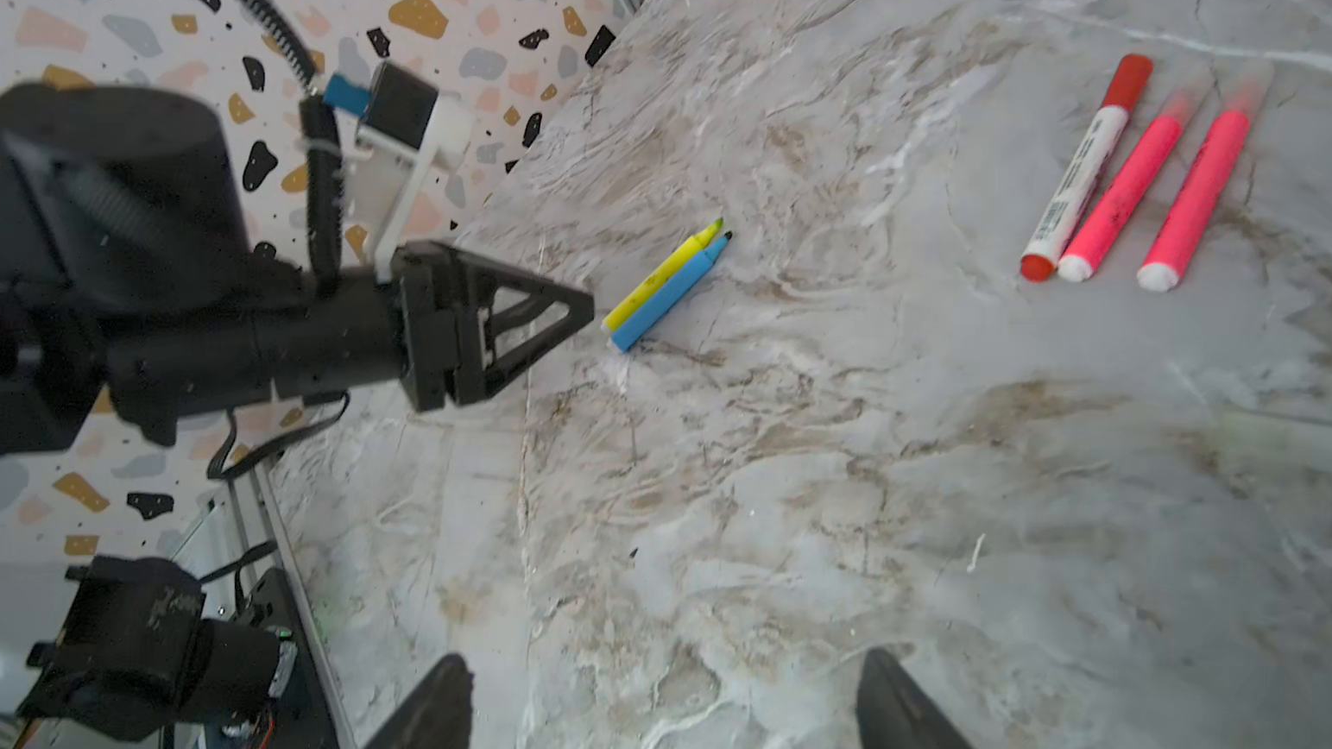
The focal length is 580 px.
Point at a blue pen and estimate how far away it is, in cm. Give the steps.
Location: (656, 306)
Opposite edges: (615, 346), (731, 232)
Apparent span = √((731 − 615)² + (346 − 232)²) = 163 px
True span ≈ 11.8 cm
Distance from the camera = focal length × true span ÷ apparent span = 580 × 11.8 ÷ 163 = 42.0 cm
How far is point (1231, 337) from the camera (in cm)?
25.2
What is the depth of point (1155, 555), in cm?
22.9
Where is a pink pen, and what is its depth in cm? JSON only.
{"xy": [1105, 220], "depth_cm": 29.2}
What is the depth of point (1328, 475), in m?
0.216
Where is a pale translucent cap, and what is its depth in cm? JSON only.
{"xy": [1255, 77], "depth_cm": 30.5}
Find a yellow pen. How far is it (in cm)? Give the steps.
Location: (697, 242)
Opposite edges: (602, 329), (722, 220)
Apparent span = √((722 − 602)² + (329 − 220)²) = 162 px
True span ≈ 12.1 cm
Distance from the camera = focal length × true span ÷ apparent span = 580 × 12.1 ÷ 162 = 43.3 cm
